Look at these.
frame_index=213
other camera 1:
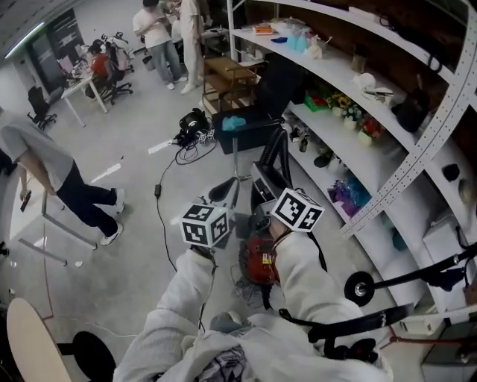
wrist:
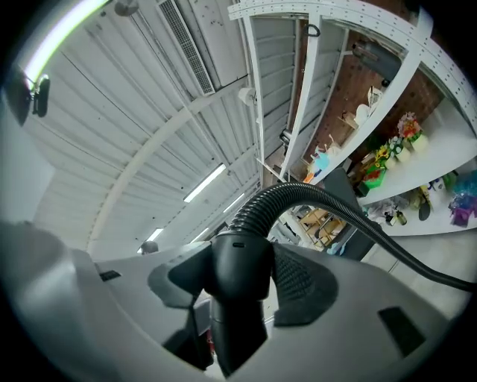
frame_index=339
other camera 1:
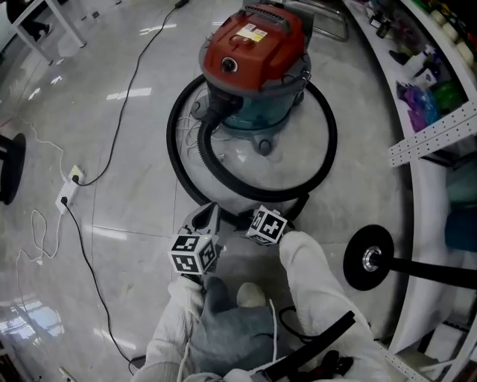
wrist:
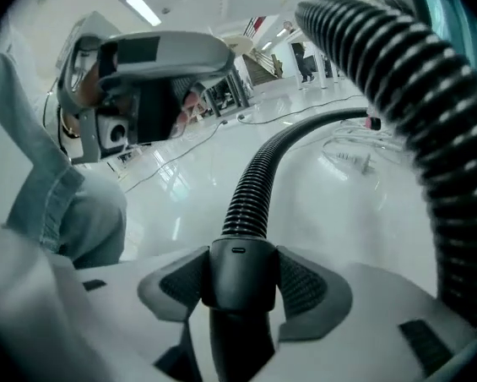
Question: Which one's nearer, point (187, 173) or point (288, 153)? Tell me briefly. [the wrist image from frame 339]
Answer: Point (288, 153) is the nearer one.

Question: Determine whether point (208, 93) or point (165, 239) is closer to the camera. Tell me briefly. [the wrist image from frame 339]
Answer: Point (165, 239), I think.

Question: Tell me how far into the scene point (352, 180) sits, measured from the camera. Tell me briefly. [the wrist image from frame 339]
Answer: Somewhere near 0.18 m.

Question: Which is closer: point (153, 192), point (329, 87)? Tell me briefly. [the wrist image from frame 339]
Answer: point (153, 192)

